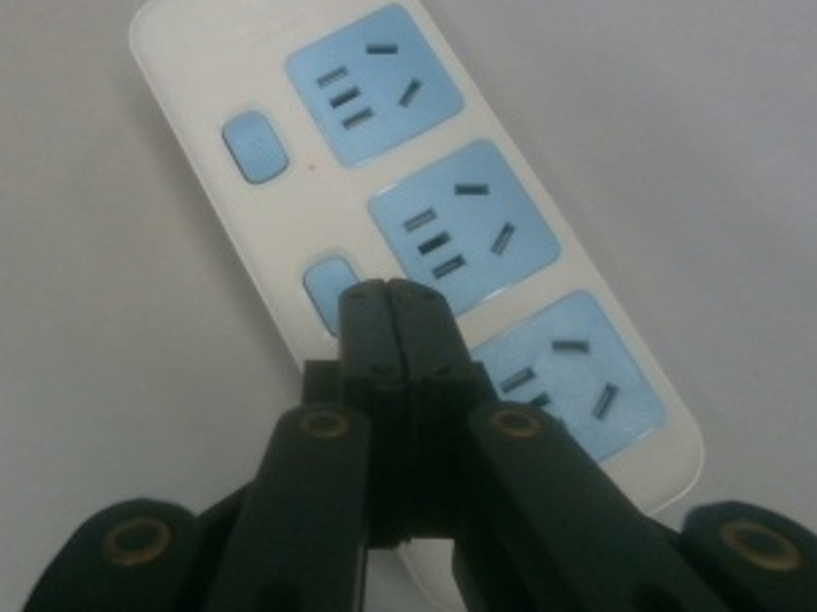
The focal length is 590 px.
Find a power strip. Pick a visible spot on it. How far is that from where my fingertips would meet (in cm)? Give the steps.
Where the fingertips would meet: at (380, 332), depth ≈ 11.2 cm
Power strip: at (369, 180), depth ≈ 13.8 cm
Ahead = object depth - fingertip depth = 13.8 - 11.2 = 2.6 cm
Right of the fingertips ≈ -0.1 cm
Down from the fingertips ≈ -3.4 cm
Straight-line distance = √(ahead² + right² + down²) = √(2.6² + (-0.1)² + (-3.4)²) = 4.3 cm
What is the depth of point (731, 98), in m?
0.17
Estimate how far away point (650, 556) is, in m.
0.05
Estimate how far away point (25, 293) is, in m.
0.17
